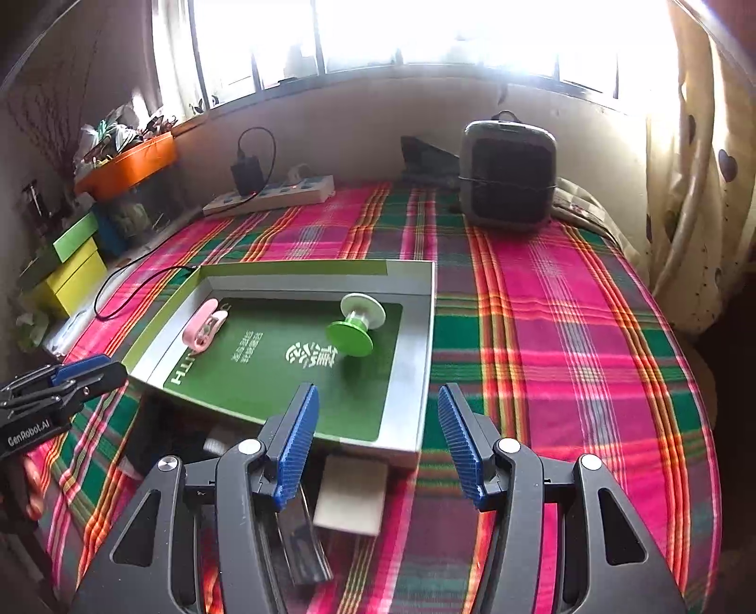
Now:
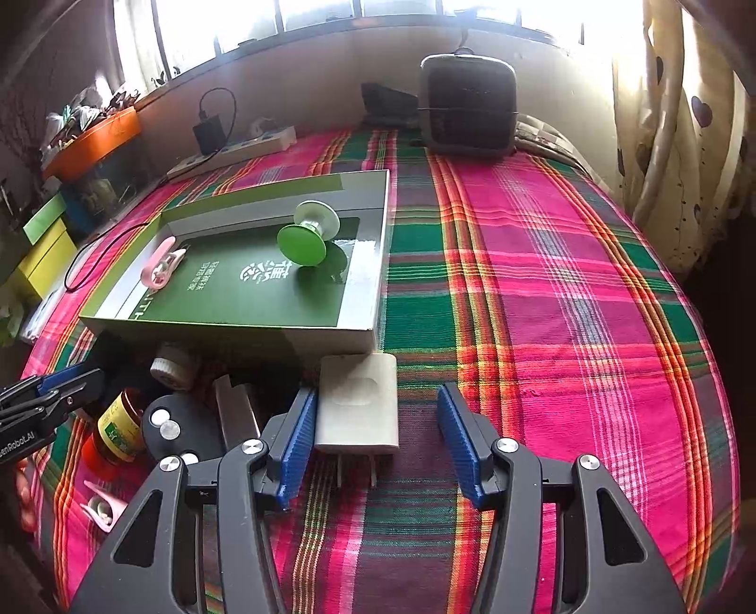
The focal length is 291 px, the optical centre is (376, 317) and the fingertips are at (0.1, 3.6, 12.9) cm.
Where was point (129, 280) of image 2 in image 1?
[169, 335]
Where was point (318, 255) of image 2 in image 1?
[365, 351]
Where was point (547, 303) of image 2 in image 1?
[567, 406]
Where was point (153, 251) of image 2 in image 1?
[195, 311]
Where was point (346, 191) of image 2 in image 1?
[390, 277]
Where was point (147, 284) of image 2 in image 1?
[189, 344]
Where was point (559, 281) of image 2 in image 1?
[580, 382]
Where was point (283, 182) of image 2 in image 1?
[325, 249]
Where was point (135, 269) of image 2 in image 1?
[176, 325]
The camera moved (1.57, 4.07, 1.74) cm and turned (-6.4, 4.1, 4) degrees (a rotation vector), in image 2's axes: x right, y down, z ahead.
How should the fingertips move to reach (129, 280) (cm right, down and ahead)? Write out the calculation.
Match in image 1: (169, 335)
Lens distortion: too large to triangulate
Depth by eye ≈ 19.8 cm
Right of the camera ≈ -23.1 cm
Down from the camera ≈ -3.4 cm
From the fingertips = (right, down, depth) - fingertips = (-23.1, -3.4, 19.8) - (0.1, 3.6, 12.9) = (-23.2, -7.0, 6.9) cm
Between the fingers? no
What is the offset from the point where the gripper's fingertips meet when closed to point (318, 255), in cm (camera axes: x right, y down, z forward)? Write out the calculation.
Match in image 1: (365, 351)
Lens distortion: small
With the camera's turn undone = (365, 351) rotated by (6.4, -4.1, -4) degrees = (345, 320)
Disparity in y = 320 - 255 = 65 px
Pixels from centre = 320 - 317 = 3 px
Depth = (focal length · move down - pixels from centre · move ahead) / disparity = (291 · 4.07 - 3 · 1.74) / 65 = (1184.37 - 5.22) / 65 = 1179.15 / 65 = 18.1 cm
Right of the camera = (x - centre x) · depth / focal length = (318 - 376) · 18.1 / 291 = -3.6 cm
Down from the camera = (y - centre y) · depth / focal length = (255 - 317) · 18.1 / 291 = -3.9 cm
From the fingertips = (right, down, depth) - fingertips = (-3.6, -3.9, 18.1) - (0.1, 3.6, 12.9) = (-3.7, -7.5, 5.2) cm
Between the fingers? no
